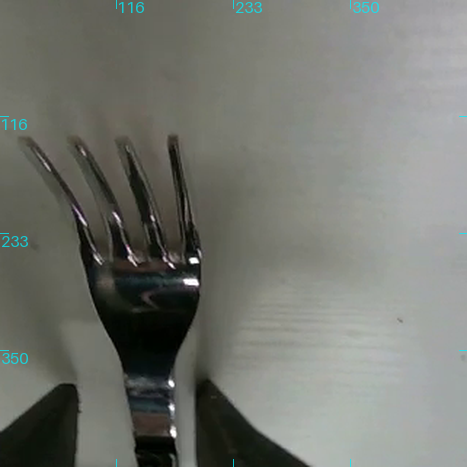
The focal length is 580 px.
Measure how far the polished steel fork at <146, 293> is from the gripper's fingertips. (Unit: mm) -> Looks like 43 millimetres.
